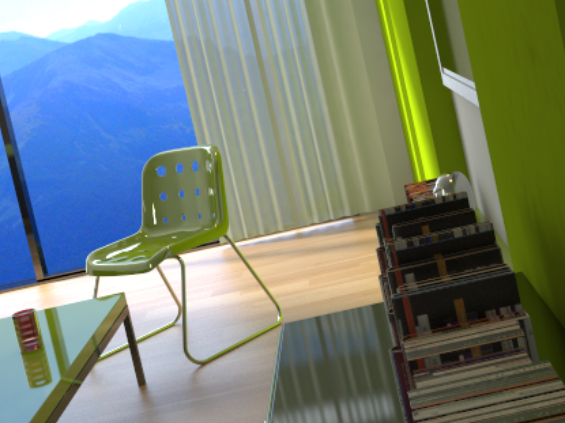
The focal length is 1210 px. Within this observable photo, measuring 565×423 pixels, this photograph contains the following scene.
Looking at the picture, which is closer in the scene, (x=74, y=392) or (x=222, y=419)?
(x=74, y=392)

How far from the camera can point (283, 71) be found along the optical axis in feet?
22.1

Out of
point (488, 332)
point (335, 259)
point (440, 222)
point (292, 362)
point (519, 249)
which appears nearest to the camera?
point (488, 332)

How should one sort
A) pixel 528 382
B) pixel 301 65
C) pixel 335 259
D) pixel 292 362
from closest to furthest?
pixel 528 382, pixel 292 362, pixel 335 259, pixel 301 65

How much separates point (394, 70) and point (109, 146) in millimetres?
7317

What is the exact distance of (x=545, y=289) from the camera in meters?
2.18

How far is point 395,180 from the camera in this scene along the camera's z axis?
6936 millimetres

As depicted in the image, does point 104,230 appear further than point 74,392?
Yes

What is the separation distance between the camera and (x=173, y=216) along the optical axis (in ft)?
16.6

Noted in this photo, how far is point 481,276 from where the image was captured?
5.11ft

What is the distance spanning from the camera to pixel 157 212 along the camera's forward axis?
16.7 ft

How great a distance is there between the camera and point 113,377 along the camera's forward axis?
4.71 metres

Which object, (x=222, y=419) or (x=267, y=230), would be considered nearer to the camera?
(x=222, y=419)

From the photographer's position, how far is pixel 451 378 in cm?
136

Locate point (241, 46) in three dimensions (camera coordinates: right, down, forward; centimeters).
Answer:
(-23, -92, 670)

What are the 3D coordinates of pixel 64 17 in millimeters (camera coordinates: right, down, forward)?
(-2332, -2088, 12955)

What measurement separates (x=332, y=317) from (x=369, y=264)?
3.17 metres

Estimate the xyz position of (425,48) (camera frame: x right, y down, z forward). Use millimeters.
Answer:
(520, -593, 4343)

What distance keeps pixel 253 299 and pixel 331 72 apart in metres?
1.79

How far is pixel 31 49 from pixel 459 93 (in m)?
9.90

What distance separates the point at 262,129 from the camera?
6765 mm

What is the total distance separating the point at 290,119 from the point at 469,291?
530cm

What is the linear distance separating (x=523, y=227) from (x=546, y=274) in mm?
196
